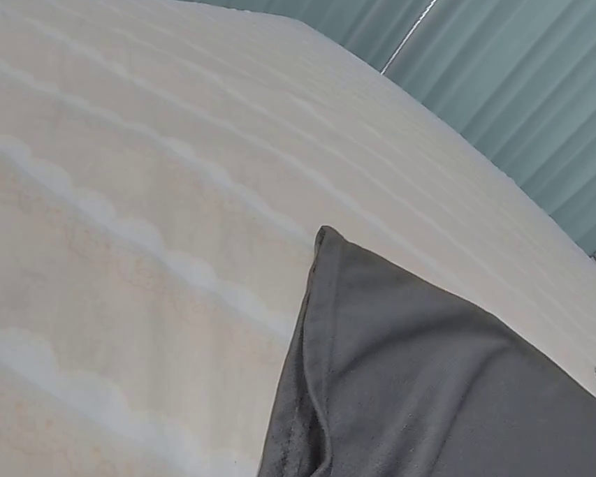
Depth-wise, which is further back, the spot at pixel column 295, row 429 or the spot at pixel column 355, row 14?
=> The spot at pixel column 355, row 14
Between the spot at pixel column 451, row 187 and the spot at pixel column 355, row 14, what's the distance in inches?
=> Approx. 48.2 in
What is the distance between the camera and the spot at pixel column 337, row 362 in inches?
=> Approx. 6.4 in
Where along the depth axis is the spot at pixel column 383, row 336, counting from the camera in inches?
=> Approx. 7.4 in
